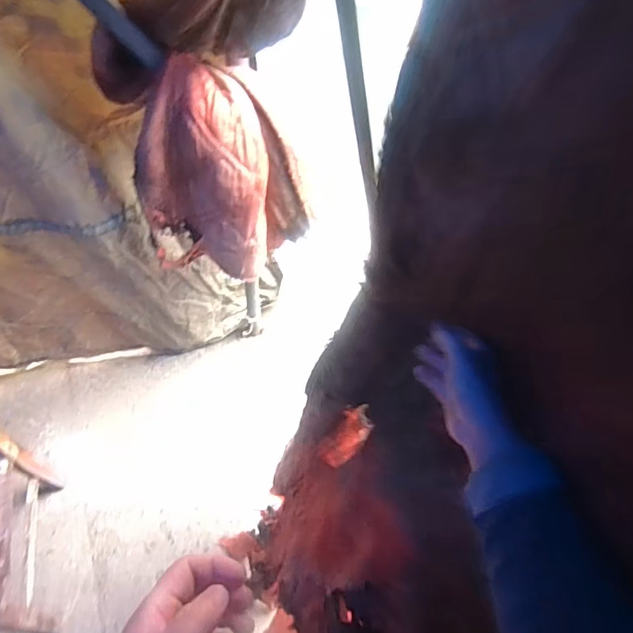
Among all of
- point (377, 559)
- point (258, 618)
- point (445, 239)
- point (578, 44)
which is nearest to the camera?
point (578, 44)

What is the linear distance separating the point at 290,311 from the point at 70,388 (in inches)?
32.63

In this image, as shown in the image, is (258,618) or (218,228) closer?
(218,228)

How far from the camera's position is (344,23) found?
1.013 m

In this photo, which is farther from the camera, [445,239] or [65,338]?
[65,338]

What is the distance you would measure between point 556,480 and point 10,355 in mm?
1611

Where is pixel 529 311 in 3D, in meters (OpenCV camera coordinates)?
(0.185, -0.004, 0.402)

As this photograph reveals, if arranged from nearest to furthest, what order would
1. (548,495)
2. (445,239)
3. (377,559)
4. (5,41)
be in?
(548,495)
(445,239)
(377,559)
(5,41)

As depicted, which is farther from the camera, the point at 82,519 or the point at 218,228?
the point at 82,519

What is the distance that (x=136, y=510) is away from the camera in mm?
1391

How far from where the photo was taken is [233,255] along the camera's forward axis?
1.159 m

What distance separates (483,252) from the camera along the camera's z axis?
43.5cm

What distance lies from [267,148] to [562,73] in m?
0.828

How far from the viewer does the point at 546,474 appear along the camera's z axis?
0.390m

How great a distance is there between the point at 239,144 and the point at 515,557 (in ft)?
2.853

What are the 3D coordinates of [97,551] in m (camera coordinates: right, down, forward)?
(-0.619, 0.665, 1.308)

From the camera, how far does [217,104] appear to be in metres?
0.927

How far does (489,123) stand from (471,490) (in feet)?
1.058

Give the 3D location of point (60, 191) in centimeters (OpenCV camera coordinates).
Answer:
(-55.6, -27.2, 100.5)

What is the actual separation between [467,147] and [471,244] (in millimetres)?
93

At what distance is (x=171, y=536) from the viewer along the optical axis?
137.2 centimetres

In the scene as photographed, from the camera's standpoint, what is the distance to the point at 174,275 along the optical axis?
1355 mm

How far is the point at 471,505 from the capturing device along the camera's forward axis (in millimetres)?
428
